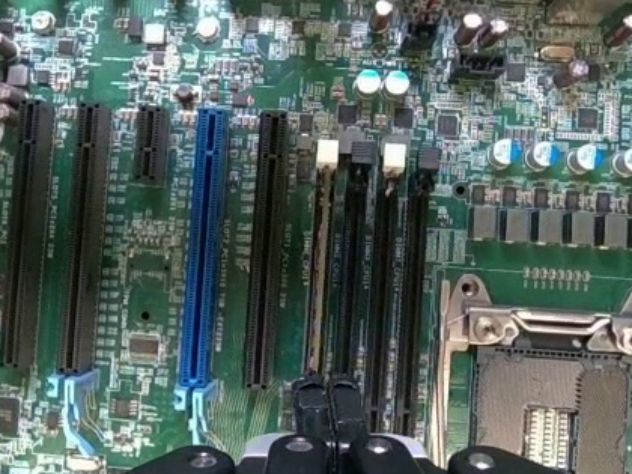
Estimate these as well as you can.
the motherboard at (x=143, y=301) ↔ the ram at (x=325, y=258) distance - 6.3 centimeters
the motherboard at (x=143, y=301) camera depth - 19.8 centimeters
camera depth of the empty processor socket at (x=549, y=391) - 19.6 centimeters
